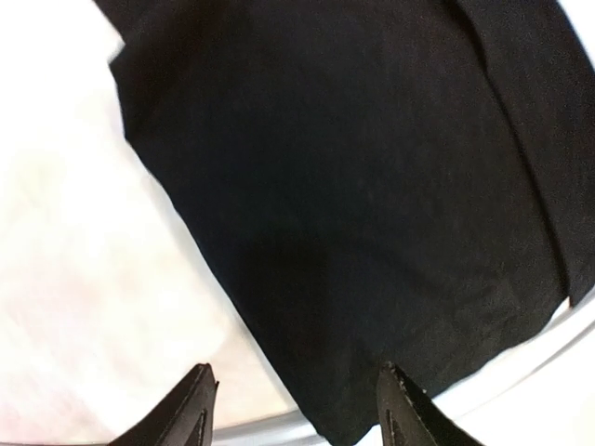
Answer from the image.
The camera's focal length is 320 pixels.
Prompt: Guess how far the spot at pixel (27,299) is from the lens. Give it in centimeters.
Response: From the viewpoint of this photo, the spot at pixel (27,299) is 13.6 centimeters away.

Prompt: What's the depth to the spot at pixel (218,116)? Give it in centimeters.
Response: Along the camera's viewing axis, the spot at pixel (218,116) is 13.7 centimeters out.

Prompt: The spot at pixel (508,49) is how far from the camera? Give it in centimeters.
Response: From the viewpoint of this photo, the spot at pixel (508,49) is 14.3 centimeters away.

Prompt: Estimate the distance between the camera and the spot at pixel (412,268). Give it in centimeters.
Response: The distance from the camera to the spot at pixel (412,268) is 14.5 centimeters.

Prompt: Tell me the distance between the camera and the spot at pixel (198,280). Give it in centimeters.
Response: The image puts the spot at pixel (198,280) at a depth of 14.1 centimeters.

